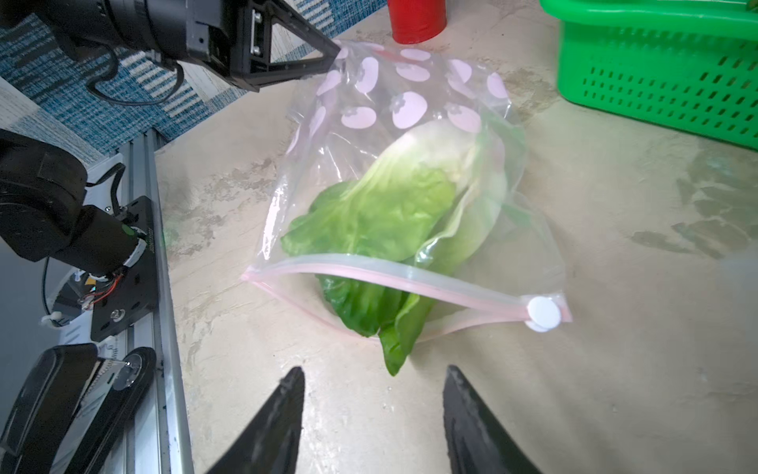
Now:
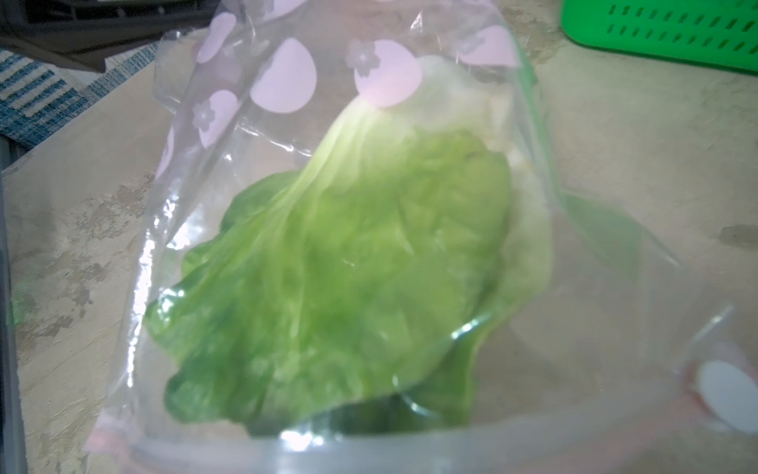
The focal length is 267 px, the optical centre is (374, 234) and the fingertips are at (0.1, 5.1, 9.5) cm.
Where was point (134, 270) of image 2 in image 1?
[242, 221]
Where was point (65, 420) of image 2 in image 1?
[198, 301]
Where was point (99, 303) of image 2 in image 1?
[219, 239]
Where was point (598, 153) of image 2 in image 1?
[564, 177]
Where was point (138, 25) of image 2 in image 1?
[291, 73]
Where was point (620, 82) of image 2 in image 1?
[592, 130]
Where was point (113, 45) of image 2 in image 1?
[275, 82]
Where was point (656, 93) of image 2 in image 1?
[615, 141]
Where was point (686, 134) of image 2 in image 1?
[628, 170]
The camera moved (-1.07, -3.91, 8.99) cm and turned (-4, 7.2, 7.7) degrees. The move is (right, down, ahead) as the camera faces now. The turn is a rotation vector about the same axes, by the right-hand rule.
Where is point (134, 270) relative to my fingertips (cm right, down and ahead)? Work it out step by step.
Match in image 1: (242, 221)
Lens distortion: small
Corrected for the turn = (242, 221) rotated by (4, -7.2, -7.7) degrees = (195, 222)
Parallax in x = 195 - 134 = 61 px
Pixels from centre = 195 - 374 = -179 px
Depth = (focal length * move right - pixels from centre * move ahead) / parallax = (267 * (-1.07) - (-179) * 8.99) / 61 = (-285.69 - (-1609.21)) / 61 = 1323.52 / 61 = 21.7 cm
Right of the camera ~ -19.7 cm
Down from the camera ~ 2.8 cm
From the fingertips = (right, down, depth) - fingertips = (-19.7, 2.8, 21.7) - (0.1, 5.1, 9.5) = (-19.8, -2.3, 12.2) cm
Between the fingers? no
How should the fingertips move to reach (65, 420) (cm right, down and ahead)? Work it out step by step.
Match in image 1: (198, 301)
Lens distortion: small
Corrected for the turn = (198, 301) rotated by (4, -7.2, -7.7) degrees = (160, 314)
Parallax in y = 314 - 420 = -106 px
Pixels from centre = 314 - 234 = 80 px
Depth = (focal length * move down - pixels from centre * move ahead) / parallax = (267 * (-3.91) - 80 * 8.99) / (-106) = (-1043.97 - 719.2) / (-106) = -1763.17 / (-106) = 16.6 cm
Right of the camera ~ -19.4 cm
Down from the camera ~ 10.9 cm
From the fingertips = (right, down, depth) - fingertips = (-19.4, 10.9, 16.6) - (0.1, 5.1, 9.5) = (-19.5, 5.8, 7.1) cm
Between the fingers? no
